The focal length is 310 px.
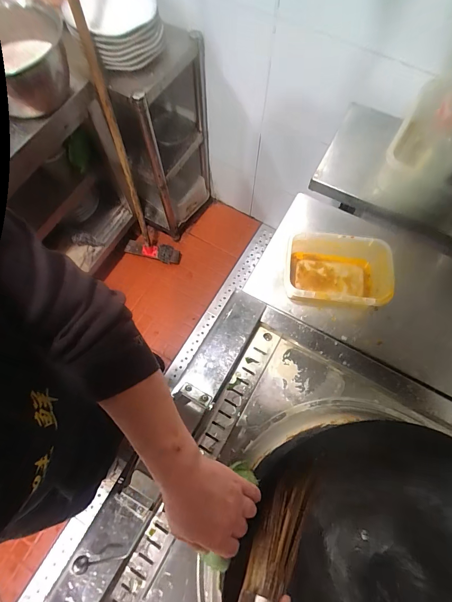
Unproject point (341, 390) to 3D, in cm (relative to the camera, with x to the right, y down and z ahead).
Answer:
(24.2, 18.8, 66.0)

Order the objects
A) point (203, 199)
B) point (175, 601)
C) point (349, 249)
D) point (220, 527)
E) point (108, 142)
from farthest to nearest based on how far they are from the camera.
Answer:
point (203, 199)
point (108, 142)
point (349, 249)
point (175, 601)
point (220, 527)

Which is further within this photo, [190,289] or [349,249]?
[190,289]

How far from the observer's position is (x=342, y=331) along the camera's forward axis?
0.658 metres

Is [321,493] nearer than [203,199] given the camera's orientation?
Yes

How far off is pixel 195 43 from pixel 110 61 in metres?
0.261

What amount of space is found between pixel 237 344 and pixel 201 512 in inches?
13.11

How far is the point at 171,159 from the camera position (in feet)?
3.851

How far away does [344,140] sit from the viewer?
34.44 inches

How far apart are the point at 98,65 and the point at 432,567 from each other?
1.301m

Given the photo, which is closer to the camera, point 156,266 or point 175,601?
point 175,601

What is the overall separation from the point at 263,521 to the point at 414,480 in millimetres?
239

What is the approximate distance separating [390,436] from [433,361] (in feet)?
0.889

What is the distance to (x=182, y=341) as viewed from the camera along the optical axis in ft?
4.875

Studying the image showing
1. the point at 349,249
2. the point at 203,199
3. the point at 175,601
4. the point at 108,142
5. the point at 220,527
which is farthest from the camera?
the point at 203,199

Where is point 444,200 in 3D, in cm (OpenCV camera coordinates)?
(52.7, -24.2, 75.8)

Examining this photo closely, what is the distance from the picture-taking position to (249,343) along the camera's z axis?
688 mm

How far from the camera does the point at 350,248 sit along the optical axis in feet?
2.236

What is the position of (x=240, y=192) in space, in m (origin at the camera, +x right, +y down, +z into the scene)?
(0.073, -0.542, 1.567)

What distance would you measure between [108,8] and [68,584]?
1.405 meters

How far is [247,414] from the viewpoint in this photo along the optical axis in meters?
0.639

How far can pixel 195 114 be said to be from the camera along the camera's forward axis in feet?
4.131

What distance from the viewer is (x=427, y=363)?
63.7cm
